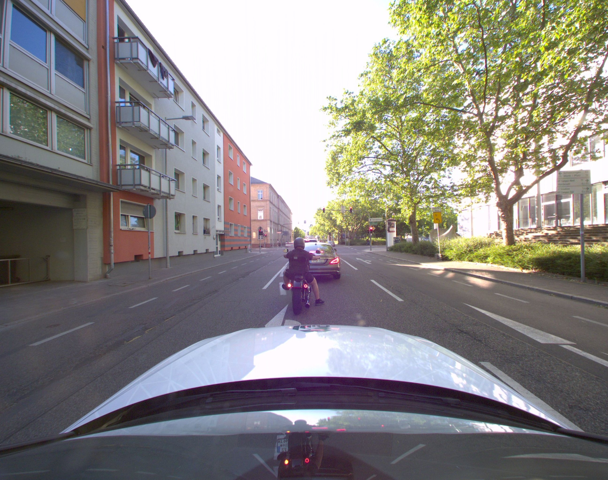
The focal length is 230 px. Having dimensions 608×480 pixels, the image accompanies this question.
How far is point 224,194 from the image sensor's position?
883 inches

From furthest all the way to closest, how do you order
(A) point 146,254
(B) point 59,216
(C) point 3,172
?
(A) point 146,254
(B) point 59,216
(C) point 3,172

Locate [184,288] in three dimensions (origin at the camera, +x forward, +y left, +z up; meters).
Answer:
(7.97, 4.34, -1.71)

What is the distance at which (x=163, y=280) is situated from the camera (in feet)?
31.4

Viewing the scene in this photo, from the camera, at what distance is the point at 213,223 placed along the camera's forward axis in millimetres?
19769

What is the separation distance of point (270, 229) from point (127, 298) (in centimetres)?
4446

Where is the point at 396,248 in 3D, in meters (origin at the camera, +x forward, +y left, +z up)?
(23.76, -9.24, -1.03)

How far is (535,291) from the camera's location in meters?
6.73

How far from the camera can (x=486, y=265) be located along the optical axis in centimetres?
1114

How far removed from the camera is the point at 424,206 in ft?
77.7

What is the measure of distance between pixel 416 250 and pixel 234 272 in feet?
49.3

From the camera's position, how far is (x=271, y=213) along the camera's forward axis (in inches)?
2038

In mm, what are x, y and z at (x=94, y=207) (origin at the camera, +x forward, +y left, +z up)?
(9178, 8608, 1253)

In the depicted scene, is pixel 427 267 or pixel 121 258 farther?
pixel 427 267

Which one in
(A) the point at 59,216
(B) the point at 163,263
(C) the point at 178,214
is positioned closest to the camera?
(A) the point at 59,216

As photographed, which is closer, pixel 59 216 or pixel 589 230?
pixel 59 216

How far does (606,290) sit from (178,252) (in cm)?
1876

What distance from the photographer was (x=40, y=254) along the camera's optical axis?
29.8ft

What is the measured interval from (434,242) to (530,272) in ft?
24.6

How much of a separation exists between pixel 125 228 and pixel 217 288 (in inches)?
266

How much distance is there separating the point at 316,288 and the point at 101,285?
834 centimetres

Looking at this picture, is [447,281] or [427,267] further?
[427,267]

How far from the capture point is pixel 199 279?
10.0 metres
